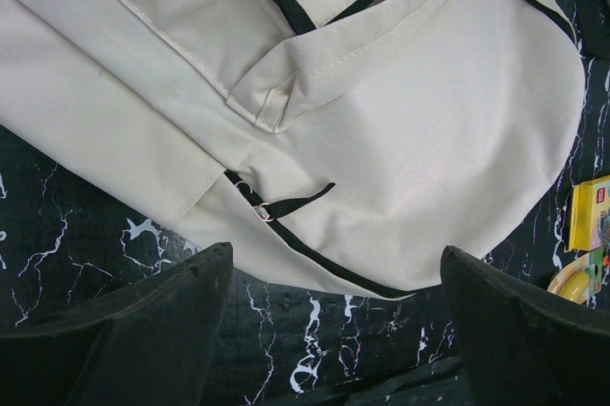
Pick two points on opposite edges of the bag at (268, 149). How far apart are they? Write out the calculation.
Actual size ≈ 34.3 cm
Edges: (39, 149), (569, 149)
Apparent size = 569 − 39 = 530 px
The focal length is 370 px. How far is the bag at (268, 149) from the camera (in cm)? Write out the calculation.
Distance = focal length × actual size / apparent size = 370 × 34.3 / 530 = 23.9 cm
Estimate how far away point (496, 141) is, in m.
0.285
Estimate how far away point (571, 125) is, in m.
0.275
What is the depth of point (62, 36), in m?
0.184
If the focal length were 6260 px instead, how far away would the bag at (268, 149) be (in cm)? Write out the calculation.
Distance = focal length × actual size / apparent size = 6260 × 34.3 / 530 = 405.1 cm
